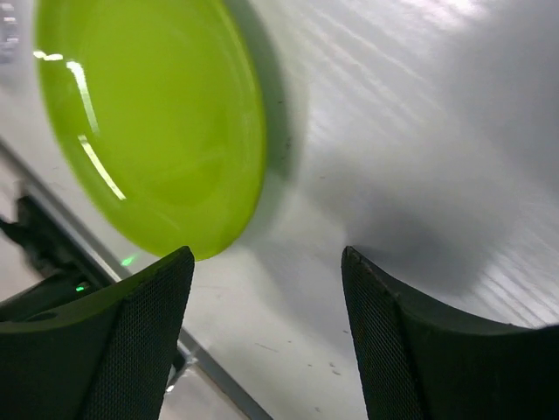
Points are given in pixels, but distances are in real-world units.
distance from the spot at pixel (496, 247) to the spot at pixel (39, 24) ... 9.8 inches.
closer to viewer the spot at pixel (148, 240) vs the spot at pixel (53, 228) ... The spot at pixel (148, 240).
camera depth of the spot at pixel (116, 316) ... 3.2 inches.
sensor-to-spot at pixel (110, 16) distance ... 6.5 inches.
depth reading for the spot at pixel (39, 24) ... 7.4 inches.
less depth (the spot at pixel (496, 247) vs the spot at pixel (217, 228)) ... The spot at pixel (496, 247).
